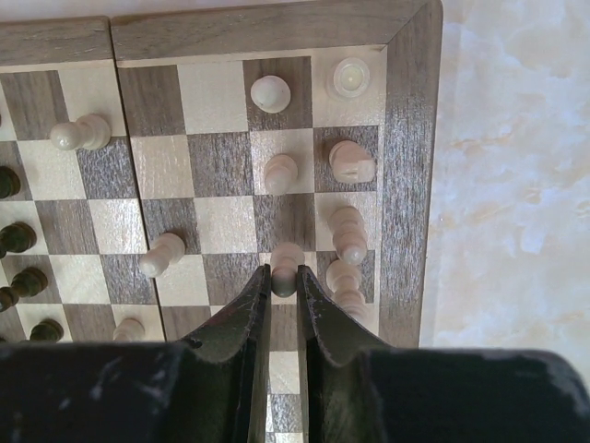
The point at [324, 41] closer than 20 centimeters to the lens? yes
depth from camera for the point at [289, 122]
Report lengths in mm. 166 millimeters or so.
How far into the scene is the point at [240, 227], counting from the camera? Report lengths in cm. Around 18.4 centimeters.
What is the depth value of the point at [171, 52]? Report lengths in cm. 15.9 centimeters, roughly.
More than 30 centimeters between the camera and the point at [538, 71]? no
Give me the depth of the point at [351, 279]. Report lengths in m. 0.172 meters.
